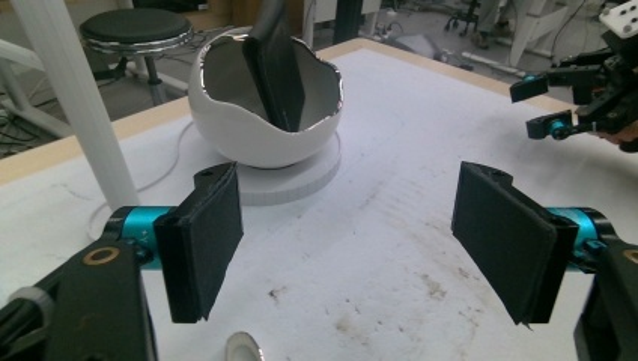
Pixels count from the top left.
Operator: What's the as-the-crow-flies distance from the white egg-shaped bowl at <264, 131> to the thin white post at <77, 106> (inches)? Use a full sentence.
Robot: The Euclidean distance from the white egg-shaped bowl at <264, 131> to the thin white post at <77, 106> measures 4.5 in.
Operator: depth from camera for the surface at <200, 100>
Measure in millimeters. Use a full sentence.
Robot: The camera sees the surface at <200, 100> at a depth of 247 mm.
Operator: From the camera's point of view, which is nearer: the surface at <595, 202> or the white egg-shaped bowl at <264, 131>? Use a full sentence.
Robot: Looking at the surface at <595, 202> and the white egg-shaped bowl at <264, 131>, what sits nearer the lens is the white egg-shaped bowl at <264, 131>.
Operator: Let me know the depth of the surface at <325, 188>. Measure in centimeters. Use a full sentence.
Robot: The depth of the surface at <325, 188> is 31.0 cm.
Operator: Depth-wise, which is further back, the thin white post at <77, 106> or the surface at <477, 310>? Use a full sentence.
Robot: Of the thin white post at <77, 106> and the surface at <477, 310>, the more remote from the camera is the surface at <477, 310>.
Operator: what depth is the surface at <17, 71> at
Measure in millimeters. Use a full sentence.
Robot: The surface at <17, 71> has a depth from the camera of 1787 mm.
